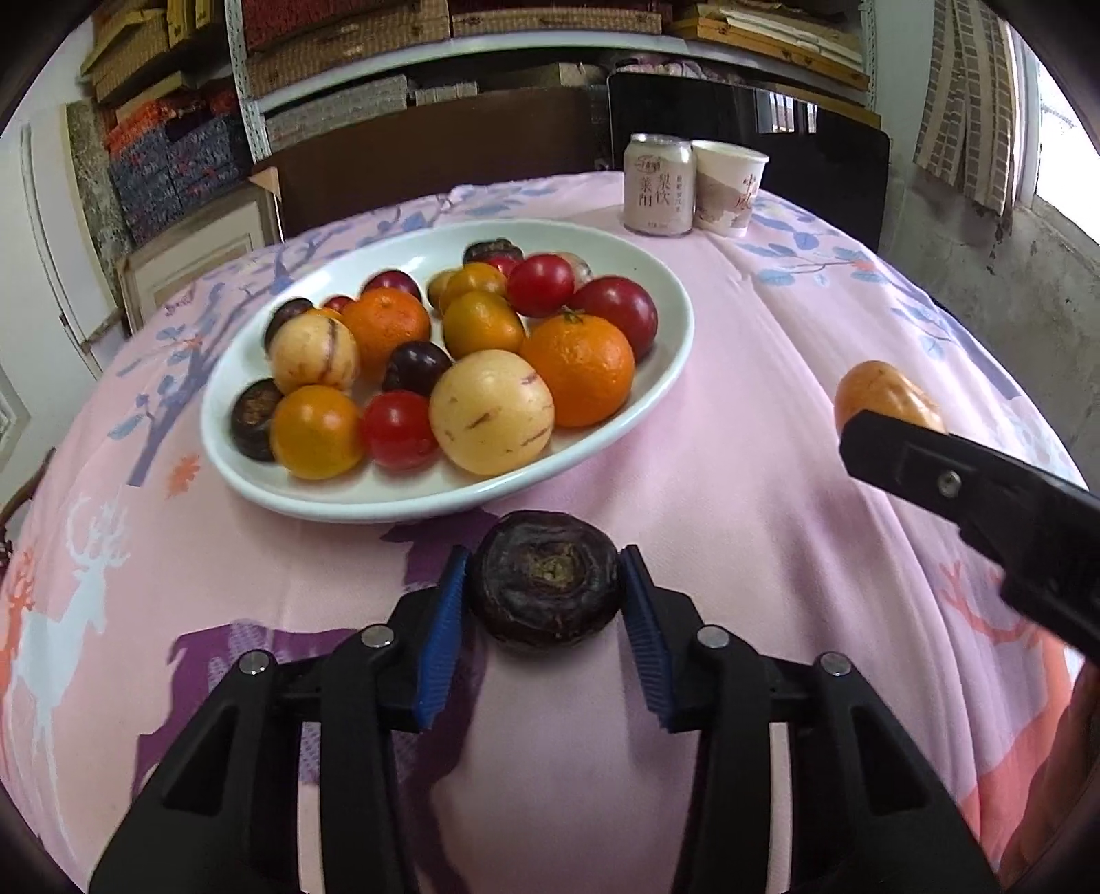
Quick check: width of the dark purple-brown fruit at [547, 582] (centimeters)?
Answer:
4.0
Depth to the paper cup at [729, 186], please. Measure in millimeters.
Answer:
285
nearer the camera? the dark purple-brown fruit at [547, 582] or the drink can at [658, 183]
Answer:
dark purple-brown fruit
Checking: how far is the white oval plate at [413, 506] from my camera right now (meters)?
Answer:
0.113
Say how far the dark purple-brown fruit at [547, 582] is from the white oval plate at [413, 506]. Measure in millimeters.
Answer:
42
